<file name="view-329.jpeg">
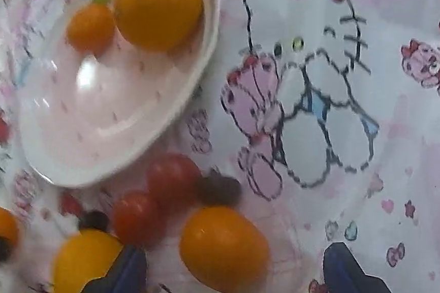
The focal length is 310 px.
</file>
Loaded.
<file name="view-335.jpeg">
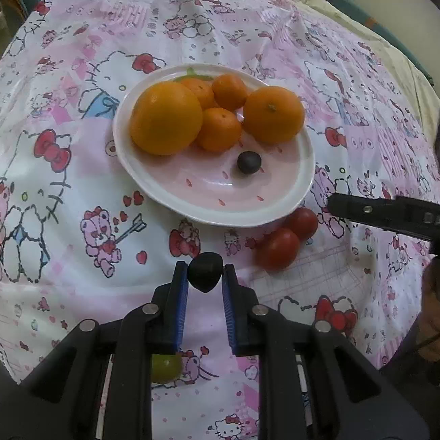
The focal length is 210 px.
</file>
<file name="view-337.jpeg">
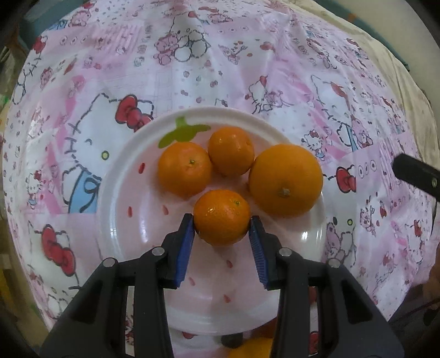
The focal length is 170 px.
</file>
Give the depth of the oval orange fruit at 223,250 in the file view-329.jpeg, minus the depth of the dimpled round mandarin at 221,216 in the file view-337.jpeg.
26 mm
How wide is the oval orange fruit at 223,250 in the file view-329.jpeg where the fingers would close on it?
44 mm
